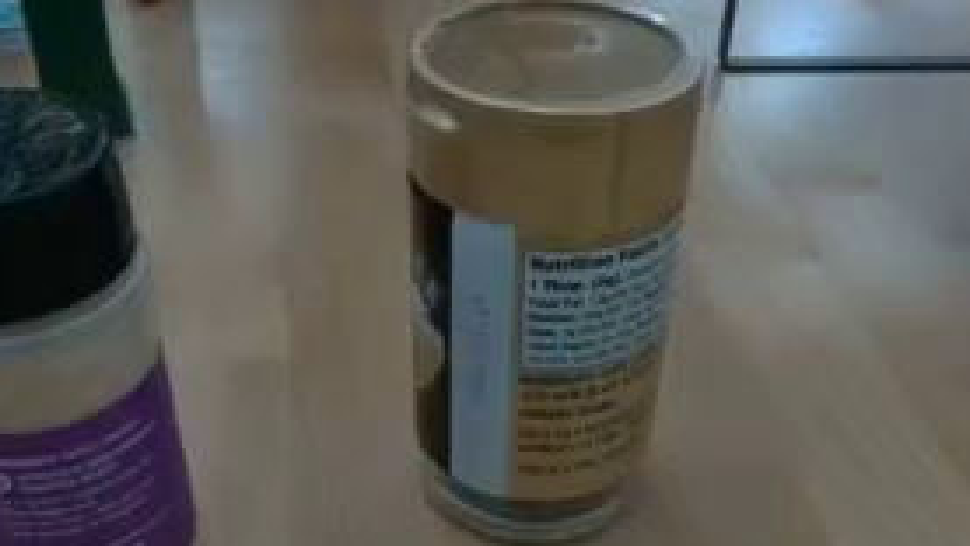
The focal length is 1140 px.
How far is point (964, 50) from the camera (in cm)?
51.9
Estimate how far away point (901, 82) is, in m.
0.49
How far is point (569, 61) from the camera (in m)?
0.23
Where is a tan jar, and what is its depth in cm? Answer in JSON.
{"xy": [555, 260], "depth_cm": 22.3}
